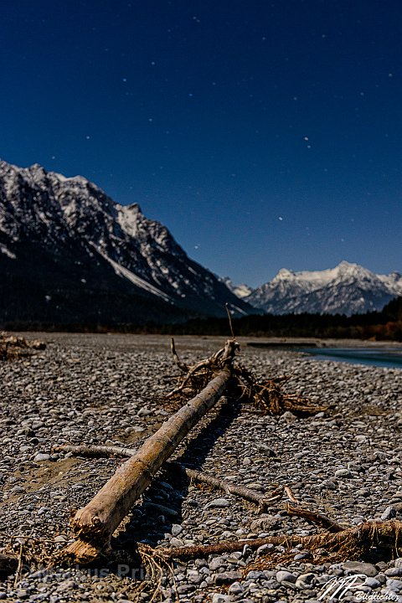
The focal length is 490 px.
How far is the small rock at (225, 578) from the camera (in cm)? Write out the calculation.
Opposite edges: (212, 581), (241, 574)
Physical size: about 34.0 cm
Apparent size = sqrt((241 - 212)^2 + (581 - 574)^2) = 30 px
Distance from the camera = focal length * physical size / apparent size = 490 * 34.0 / 30 = 555.3 cm
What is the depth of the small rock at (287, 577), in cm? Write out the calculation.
Opposite edges: (275, 576), (296, 577)
Physical size: about 23.6 cm
Apparent size = sqrt((296 - 275)^2 + (577 - 576)^2) = 21 px
Distance from the camera = focal length * physical size / apparent size = 490 * 23.6 / 21 = 550.7 cm
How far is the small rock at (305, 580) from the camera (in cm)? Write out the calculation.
Opposite edges: (295, 581), (316, 581)
Physical size: about 23.0 cm
Apparent size = 316 - 295 = 21 px
Distance from the camera = focal length * physical size / apparent size = 490 * 23.0 / 21 = 536.7 cm
